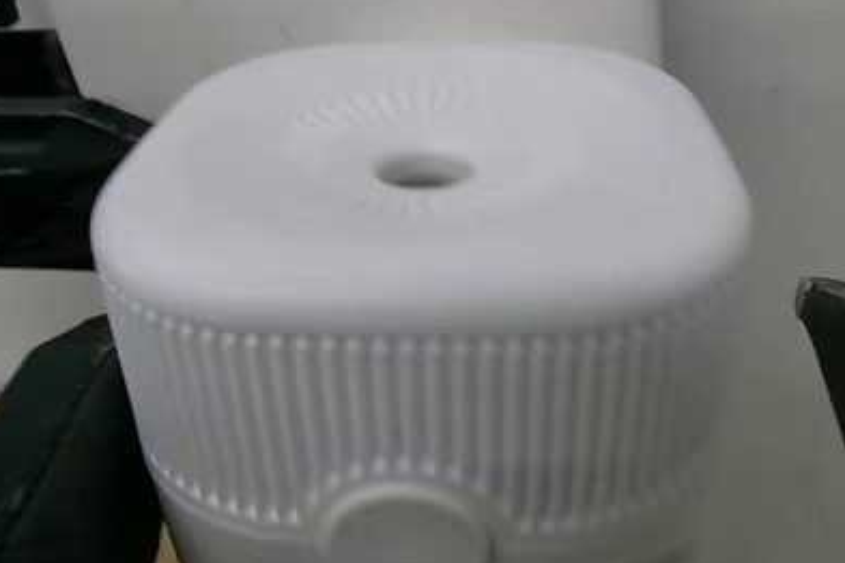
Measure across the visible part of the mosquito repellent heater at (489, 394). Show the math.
Real size ≈ 4.8 cm
Opposite edges: (130, 394), (719, 394)
Size in pixels = 719 - 130 = 589 px
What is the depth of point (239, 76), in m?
0.094
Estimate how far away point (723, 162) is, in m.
0.074
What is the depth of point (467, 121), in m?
0.082
